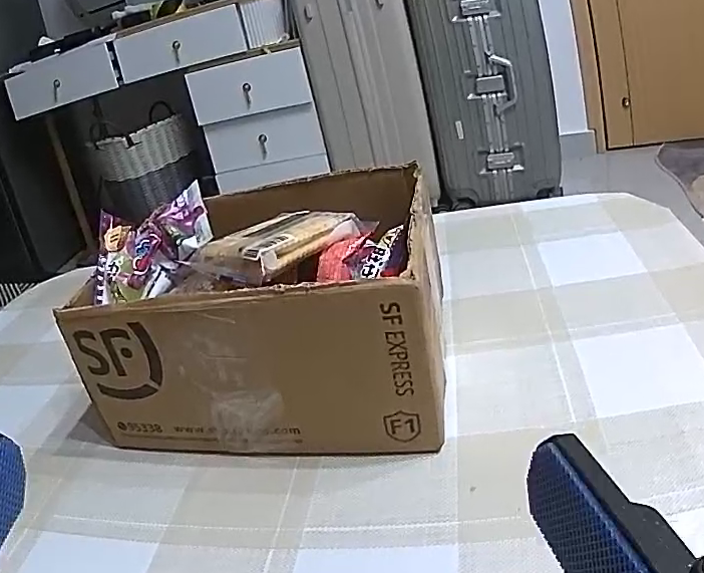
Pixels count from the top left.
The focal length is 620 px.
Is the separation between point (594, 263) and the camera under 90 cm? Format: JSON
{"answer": true}
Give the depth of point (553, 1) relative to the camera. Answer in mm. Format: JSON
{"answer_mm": 2062}
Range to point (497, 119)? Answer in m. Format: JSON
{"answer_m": 1.772}
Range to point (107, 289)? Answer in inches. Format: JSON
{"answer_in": 14.6}
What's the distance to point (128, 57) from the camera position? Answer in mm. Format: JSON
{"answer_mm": 1786}
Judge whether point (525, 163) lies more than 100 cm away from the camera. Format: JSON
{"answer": true}
